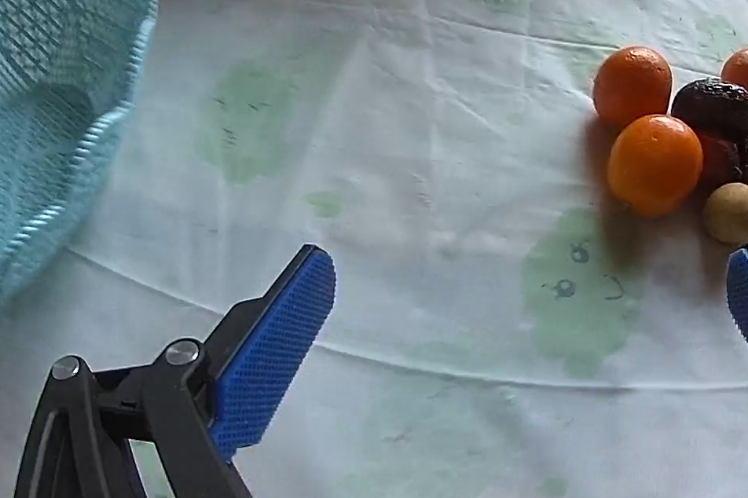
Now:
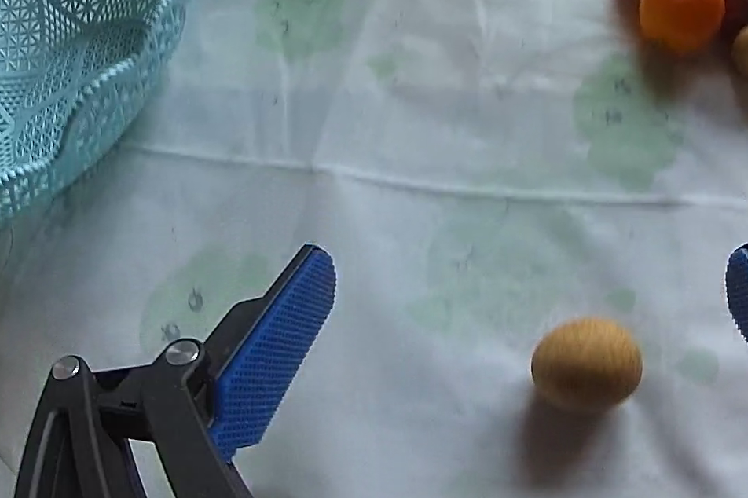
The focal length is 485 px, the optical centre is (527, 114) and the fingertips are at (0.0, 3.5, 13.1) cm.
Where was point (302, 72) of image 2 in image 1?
[240, 199]
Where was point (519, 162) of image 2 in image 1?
[461, 338]
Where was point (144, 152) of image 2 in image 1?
[84, 260]
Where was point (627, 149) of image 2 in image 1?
[575, 331]
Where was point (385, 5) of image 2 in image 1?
[335, 122]
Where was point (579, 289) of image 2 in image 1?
[511, 474]
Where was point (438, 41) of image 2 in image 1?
[387, 178]
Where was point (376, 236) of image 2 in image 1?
[312, 404]
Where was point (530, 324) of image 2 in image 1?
out of view
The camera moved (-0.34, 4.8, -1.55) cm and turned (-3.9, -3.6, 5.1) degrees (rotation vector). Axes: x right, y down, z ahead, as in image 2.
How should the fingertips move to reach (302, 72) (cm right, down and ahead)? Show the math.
Match in image 1: (240, 199)
Lens distortion: too large to triangulate
Depth by eye ≈ 18.5 cm
Right of the camera ≈ -9.3 cm
Down from the camera ≈ -1.7 cm
From the fingertips = (right, down, depth) − fingertips = (-9.3, -1.7, 18.5) − (0.0, 3.5, 13.1) = (-9.3, -5.2, 5.4) cm
Would closing now pinch that exact spot? no
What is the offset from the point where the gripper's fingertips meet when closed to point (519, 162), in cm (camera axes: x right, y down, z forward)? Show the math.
Match in image 1: (461, 338)
Lens distortion: too large to triangulate
Depth by eye ≈ 16.7 cm
Right of the camera = (x − centre x) × depth / focal length = (519 − 527) × 16.7 / 485 = -0.3 cm
Down from the camera = (y − centre y) × depth / focal length = (162 − 114) × 16.7 / 485 = 1.7 cm
From the fingertips = (right, down, depth) − fingertips = (-0.3, 1.7, 16.7) − (0.0, 3.5, 13.1) = (-0.3, -1.8, 3.6) cm
Would closing now pinch that exact spot? no
